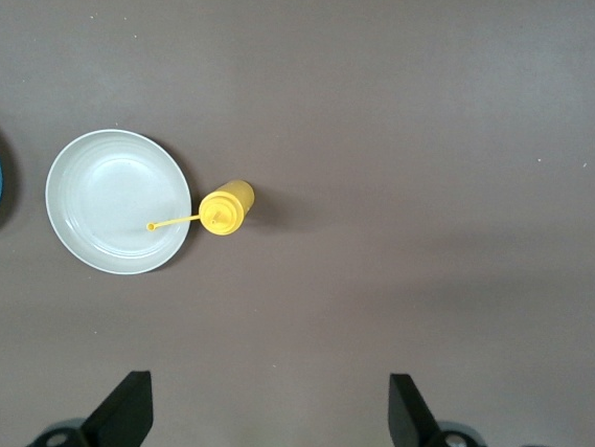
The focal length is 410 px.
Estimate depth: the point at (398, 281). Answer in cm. Roughly 58.8 cm.
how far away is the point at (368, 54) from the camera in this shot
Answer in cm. 53.0 cm.
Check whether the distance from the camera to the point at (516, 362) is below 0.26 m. no
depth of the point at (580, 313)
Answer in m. 0.595 m.
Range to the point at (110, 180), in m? Looks like 0.562 m.
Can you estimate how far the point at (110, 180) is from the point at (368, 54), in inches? Straight line: 15.3 in.
